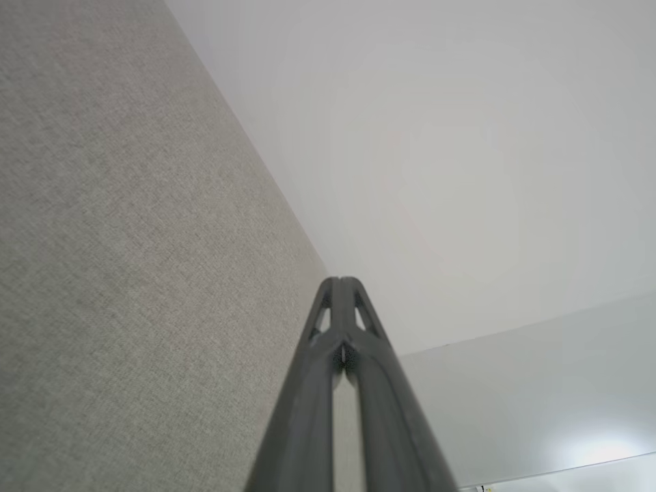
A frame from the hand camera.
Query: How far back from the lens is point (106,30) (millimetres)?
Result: 227 mm
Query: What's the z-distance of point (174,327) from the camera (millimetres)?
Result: 200 mm
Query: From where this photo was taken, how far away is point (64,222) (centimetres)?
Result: 16.2 cm
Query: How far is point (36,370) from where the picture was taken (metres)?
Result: 0.137 m
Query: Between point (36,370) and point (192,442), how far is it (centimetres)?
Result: 9.0 cm
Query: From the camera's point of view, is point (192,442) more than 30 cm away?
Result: no
